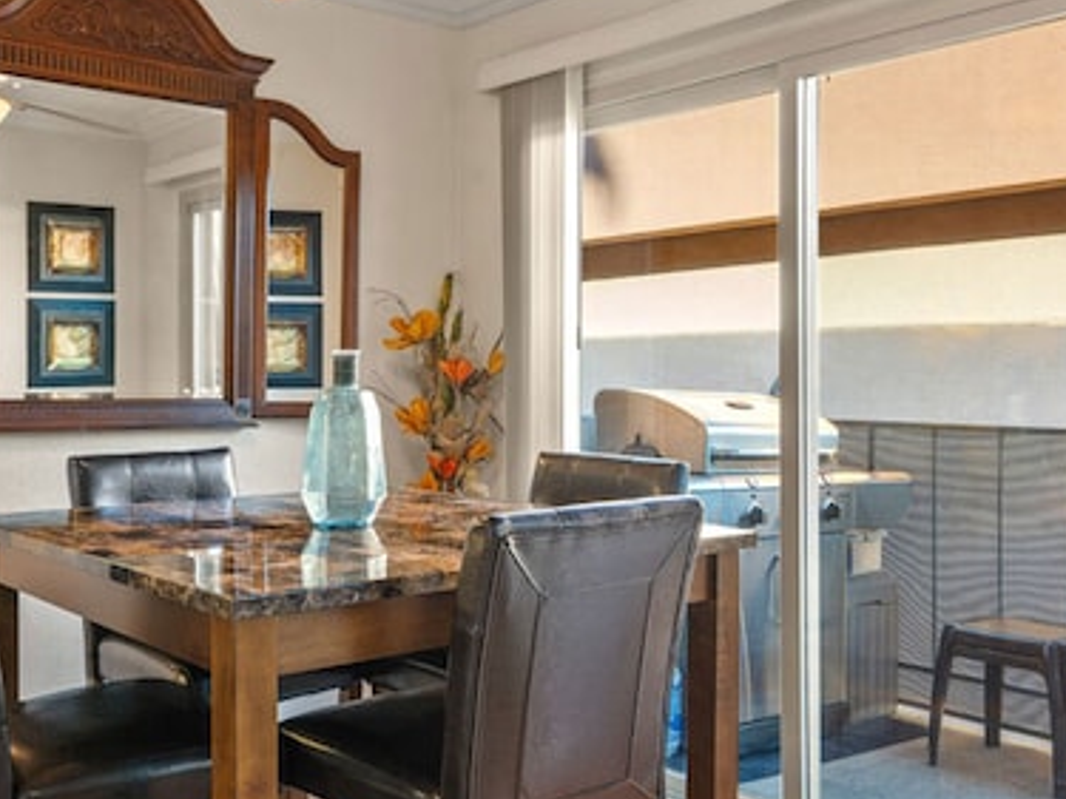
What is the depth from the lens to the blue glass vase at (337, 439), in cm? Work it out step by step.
Opposite edges: (343, 349), (343, 529)
Actual span across the line of sight ~ 32.6 cm
Span in the image = 529 - 349 = 180 px
Focal length ~ 1160 px
Depth = focal length * actual span / span in the image = 1160 * 32.6 / 180 = 210.1 cm
